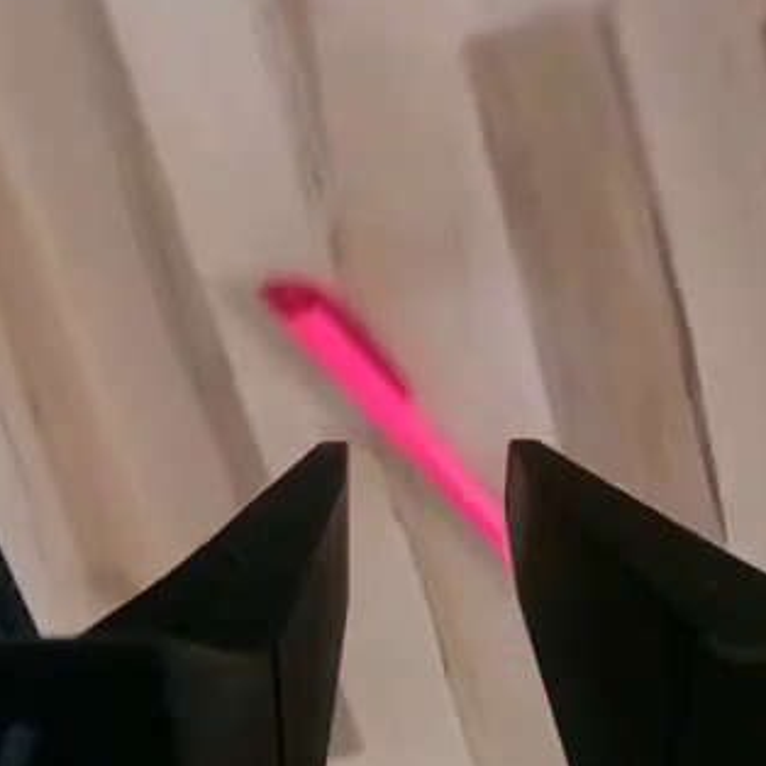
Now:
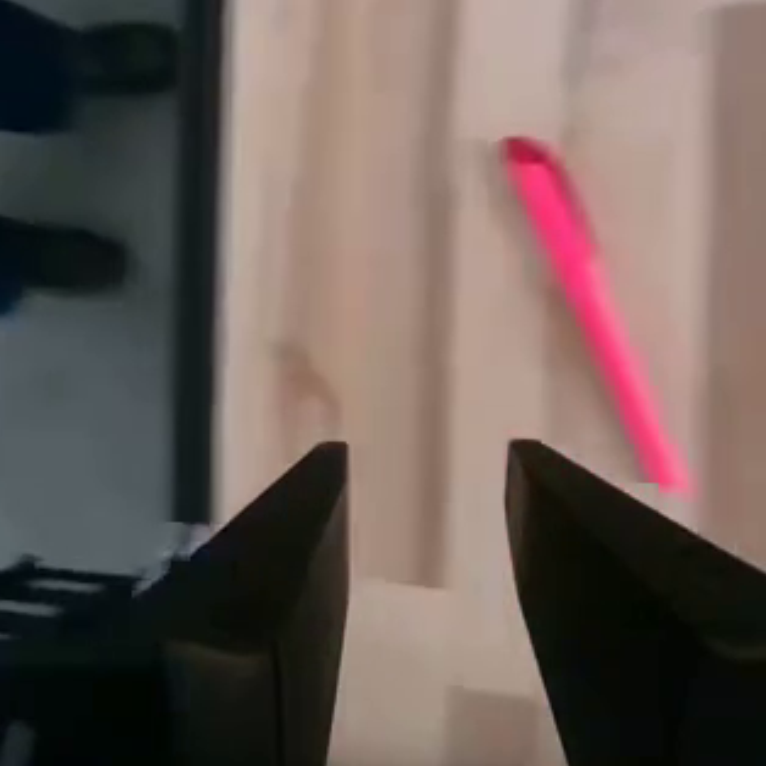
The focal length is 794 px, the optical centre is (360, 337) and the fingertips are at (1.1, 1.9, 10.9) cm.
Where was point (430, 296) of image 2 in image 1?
[240, 476]
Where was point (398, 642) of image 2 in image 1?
out of view
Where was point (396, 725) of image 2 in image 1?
out of view
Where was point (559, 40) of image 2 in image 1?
[282, 122]
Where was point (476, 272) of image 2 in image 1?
[277, 434]
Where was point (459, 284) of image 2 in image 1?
[268, 455]
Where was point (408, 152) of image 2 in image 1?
[150, 320]
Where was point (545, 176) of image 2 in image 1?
[327, 319]
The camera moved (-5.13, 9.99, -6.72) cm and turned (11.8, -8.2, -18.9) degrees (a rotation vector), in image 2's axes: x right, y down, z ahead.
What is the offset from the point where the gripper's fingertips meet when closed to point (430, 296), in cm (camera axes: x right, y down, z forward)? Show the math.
In image 1: (240, 476)
Lens distortion: small
With the camera's turn undone = (240, 476) rotated by (-11.8, 8.2, 18.9) degrees = (282, 616)
Parallax in y = 616 - 296 = 320 px
Pixels from centre = 616 - 337 = 279 px
Depth = (focal length * move down - pixels from centre * move ahead) / parallax = (794 * 9.99 - 279 * (-6.72)) / 320 = (7932.06 - (-1874.88)) / 320 = 9806.94 / 320 = 30.6 cm
Right of the camera = (x - centre x) * depth / focal length = (430 - 360) * 30.6 / 794 = 2.7 cm
Down from the camera = (y - centre y) * depth / focal length = (296 - 337) * 30.6 / 794 = -1.6 cm
Offset = (right, down, depth) - fingertips = (2.7, -1.6, 30.6) - (1.1, 1.9, 10.9) = (1.6, -3.5, 19.7) cm
Between the fingers? no
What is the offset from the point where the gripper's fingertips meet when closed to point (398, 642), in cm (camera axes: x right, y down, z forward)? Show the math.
In image 1: out of view, so can't triangulate
Depth by eye ≈ 30.9 cm
Right of the camera = (x - centre x) * depth / focal length = (398 - 360) * 30.9 / 794 = 1.5 cm
Down from the camera = (y - centre y) * depth / focal length = (642 - 337) * 30.9 / 794 = 11.9 cm
Offset = (right, down, depth) - fingertips = (1.5, 11.9, 30.9) - (1.1, 1.9, 10.9) = (0.4, 10.0, 20.0) cm
Between the fingers? no
